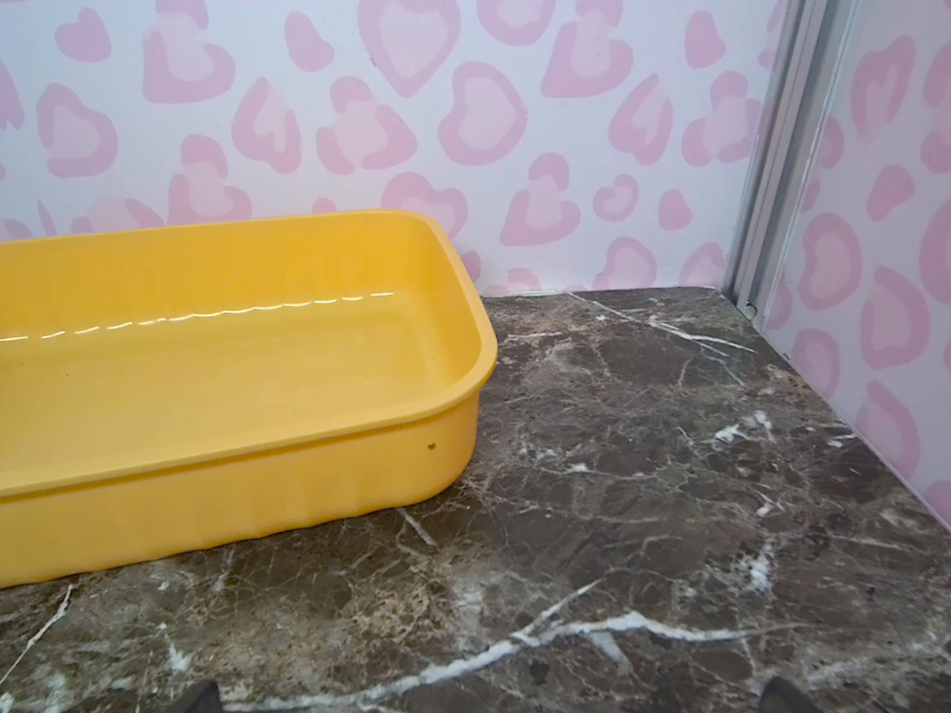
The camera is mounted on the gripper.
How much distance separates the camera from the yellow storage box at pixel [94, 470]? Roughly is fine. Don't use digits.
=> Eight inches.
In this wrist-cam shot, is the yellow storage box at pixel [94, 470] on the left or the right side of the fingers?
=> Left.
